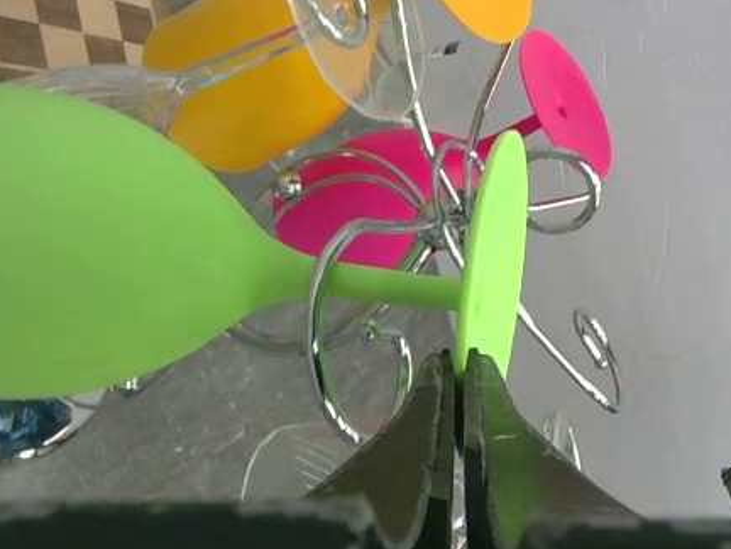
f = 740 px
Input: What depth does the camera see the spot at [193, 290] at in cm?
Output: 17.2cm
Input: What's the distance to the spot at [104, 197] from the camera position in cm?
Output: 16.6cm
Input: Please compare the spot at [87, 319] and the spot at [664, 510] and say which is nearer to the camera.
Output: The spot at [87, 319]
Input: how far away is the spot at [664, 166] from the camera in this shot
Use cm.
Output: 77.2cm
